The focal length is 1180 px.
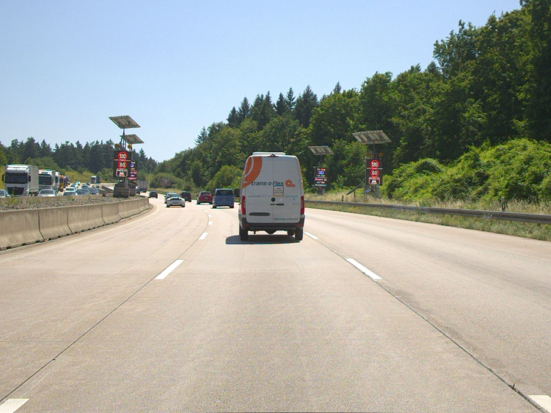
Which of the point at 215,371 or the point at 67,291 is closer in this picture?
the point at 215,371

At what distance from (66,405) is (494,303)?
28.7 feet

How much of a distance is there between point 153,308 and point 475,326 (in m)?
4.31

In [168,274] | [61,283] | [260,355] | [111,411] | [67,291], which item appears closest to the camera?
[111,411]

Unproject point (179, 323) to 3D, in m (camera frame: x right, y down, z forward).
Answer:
(-1.12, 1.35, 13.77)

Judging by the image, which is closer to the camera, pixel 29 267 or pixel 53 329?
pixel 53 329

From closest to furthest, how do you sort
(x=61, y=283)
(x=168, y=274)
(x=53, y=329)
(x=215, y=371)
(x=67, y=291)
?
(x=215, y=371), (x=53, y=329), (x=67, y=291), (x=61, y=283), (x=168, y=274)

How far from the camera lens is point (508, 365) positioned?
405 inches

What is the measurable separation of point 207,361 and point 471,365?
2331 millimetres

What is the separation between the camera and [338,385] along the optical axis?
927cm

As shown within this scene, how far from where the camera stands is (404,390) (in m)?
9.01

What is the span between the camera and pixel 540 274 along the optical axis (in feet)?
70.4

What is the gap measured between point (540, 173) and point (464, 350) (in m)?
43.5

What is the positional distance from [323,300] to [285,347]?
484 centimetres

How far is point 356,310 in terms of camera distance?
15.1 metres

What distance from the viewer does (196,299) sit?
16.7 meters

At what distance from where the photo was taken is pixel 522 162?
2419 inches

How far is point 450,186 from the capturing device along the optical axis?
76353mm

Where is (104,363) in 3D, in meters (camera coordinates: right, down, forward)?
(-1.52, 1.38, 10.48)

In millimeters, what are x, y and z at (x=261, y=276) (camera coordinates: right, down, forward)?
(-253, 1227, 20902)

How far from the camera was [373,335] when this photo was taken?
12.5 meters

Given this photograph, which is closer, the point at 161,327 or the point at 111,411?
the point at 111,411

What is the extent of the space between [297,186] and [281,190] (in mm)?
488
